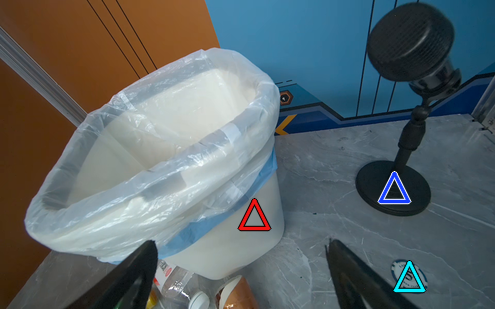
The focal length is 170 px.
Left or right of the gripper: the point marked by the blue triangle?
right
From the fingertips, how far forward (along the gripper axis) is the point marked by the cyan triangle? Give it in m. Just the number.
0.087
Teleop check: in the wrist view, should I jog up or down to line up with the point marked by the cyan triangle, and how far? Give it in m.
0.187 down
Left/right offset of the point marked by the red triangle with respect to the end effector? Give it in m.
0.020 right
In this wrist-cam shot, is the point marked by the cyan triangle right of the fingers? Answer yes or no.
Yes
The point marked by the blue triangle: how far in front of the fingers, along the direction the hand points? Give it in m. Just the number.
0.200
